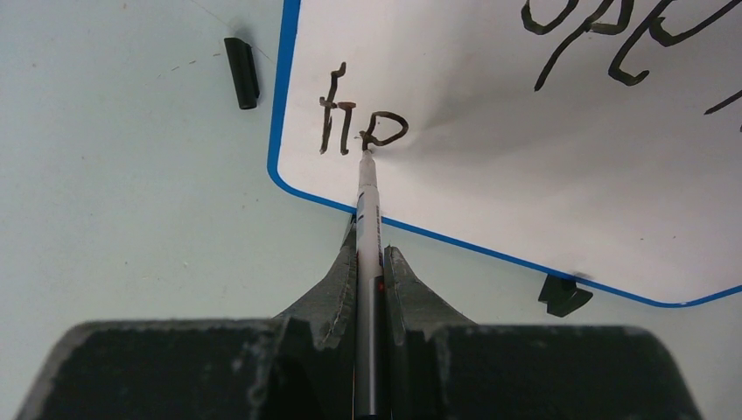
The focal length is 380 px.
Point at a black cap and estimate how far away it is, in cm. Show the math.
Location: (240, 72)
Edges: (236, 37), (252, 108)
Apparent size = √((252 - 236)² + (108 - 37)²) = 73 px
Actual size ≈ 4.3 cm
Depth = focal length · actual size / apparent size = 380 · 4.3 / 73 = 22.4 cm
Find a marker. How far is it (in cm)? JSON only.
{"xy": [367, 206], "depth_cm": 15.9}
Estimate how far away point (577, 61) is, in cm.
13.6
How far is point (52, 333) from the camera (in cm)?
24.2
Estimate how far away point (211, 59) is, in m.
0.235
